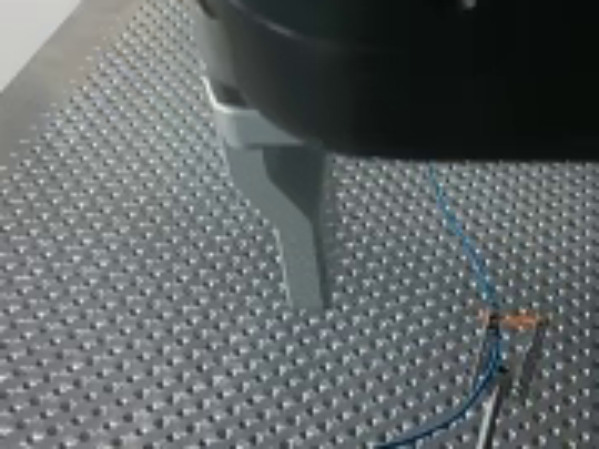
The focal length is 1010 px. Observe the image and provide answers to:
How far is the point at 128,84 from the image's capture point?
0.961 m

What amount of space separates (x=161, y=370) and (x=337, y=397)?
119mm

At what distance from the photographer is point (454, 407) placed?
670 mm

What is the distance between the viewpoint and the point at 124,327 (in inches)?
28.36

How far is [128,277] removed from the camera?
759mm

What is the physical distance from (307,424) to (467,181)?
11.96 inches

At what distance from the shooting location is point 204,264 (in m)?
0.773

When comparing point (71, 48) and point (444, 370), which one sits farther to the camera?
point (71, 48)

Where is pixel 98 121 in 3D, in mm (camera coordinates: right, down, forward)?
(-172, -89, 910)

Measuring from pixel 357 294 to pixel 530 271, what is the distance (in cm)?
14.2

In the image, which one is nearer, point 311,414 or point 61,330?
point 311,414

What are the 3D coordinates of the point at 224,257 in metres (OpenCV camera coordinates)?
(-0.056, 0.025, 0.780)

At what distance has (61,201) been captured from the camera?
824 mm

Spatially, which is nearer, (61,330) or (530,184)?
(61,330)

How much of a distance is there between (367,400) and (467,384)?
72 millimetres

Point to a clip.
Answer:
[504,320]

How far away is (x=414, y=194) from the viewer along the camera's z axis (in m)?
0.852

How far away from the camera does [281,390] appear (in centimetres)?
67.9
